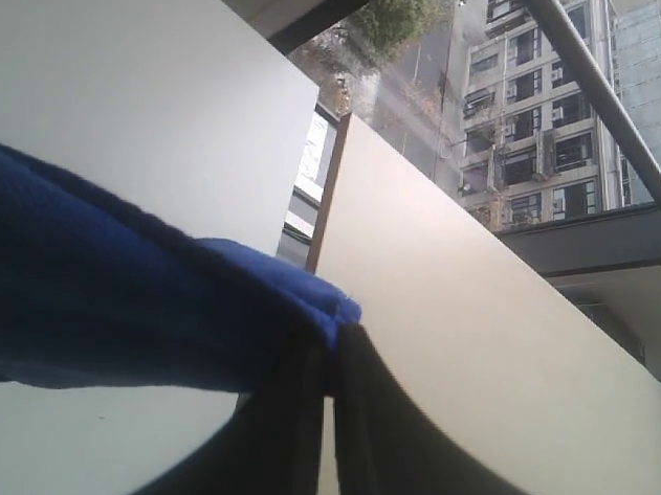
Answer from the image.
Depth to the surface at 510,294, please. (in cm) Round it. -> Around 110 centimetres
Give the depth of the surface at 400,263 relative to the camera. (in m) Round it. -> Around 0.83 metres
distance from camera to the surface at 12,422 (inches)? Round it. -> Around 16 inches
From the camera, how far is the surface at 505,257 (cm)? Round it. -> Around 112 centimetres
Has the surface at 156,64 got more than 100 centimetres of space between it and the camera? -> No
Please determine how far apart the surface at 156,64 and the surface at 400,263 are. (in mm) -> Around 466 millimetres
